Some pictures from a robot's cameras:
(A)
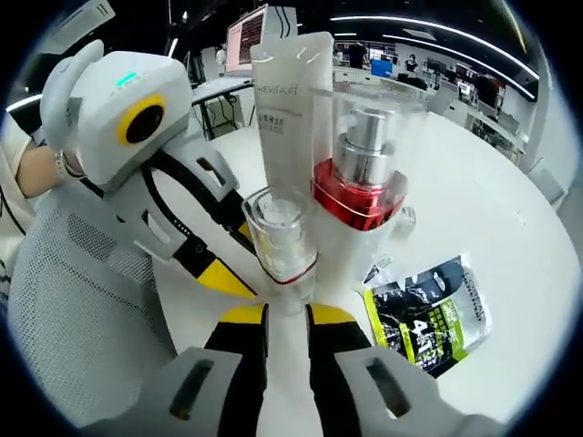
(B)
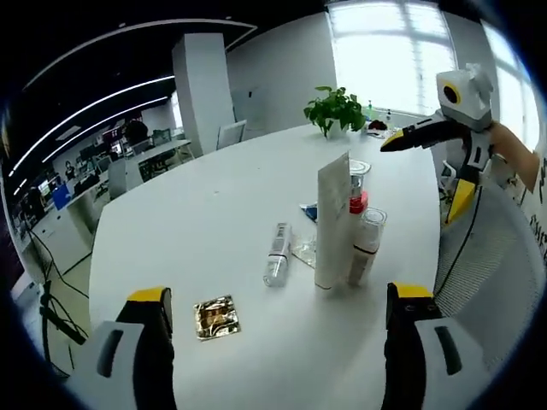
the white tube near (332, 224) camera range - 14 cm
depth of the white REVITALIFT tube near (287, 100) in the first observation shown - 8 cm
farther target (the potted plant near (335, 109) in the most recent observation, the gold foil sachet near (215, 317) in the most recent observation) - the potted plant
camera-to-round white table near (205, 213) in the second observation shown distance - 45 cm
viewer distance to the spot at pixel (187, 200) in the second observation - 53 cm
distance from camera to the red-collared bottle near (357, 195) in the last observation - 18 cm
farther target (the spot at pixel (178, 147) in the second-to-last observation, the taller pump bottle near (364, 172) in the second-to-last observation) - the spot at pixel (178, 147) in the second-to-last observation
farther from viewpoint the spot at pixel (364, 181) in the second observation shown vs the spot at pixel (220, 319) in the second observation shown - the spot at pixel (364, 181) in the second observation shown
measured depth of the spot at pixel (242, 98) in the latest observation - 310 cm
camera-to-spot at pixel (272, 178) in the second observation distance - 58 cm
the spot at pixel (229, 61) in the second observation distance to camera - 280 cm
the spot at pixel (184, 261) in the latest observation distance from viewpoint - 31 cm
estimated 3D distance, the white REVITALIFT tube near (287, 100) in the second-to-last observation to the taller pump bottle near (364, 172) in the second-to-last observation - 5 cm
